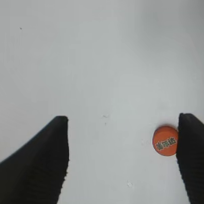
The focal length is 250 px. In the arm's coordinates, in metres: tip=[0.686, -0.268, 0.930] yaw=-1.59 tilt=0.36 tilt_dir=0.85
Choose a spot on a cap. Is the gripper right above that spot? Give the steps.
Cap: at (165, 141)
Where the gripper would land: (160, 77)
Error right in the image ≈ 0.007 m
Error up in the image ≈ -0.069 m
Image right, in the arm's axes = (cos(yaw), sin(yaw)) = (cos(-1.59), sin(-1.59)) = (-0.019, -1.000)
Image up, in the arm's axes = (-sin(yaw), cos(yaw)) = (1.000, -0.019)
Move = error right · image right + error up · image up = 0.007 · (-0.019, -1.000) + (-0.069) · (1.000, -0.019) = (-0.069, -0.006) m
Target = tip + move = (0.686, -0.268) + (-0.069, -0.006) = (0.617, -0.274) m
Distance to move = √((-0.069)² + (-0.006)²) = 0.069 m
Lined up (within 0.02 m)? 0.069 ≥ 0.02, so no
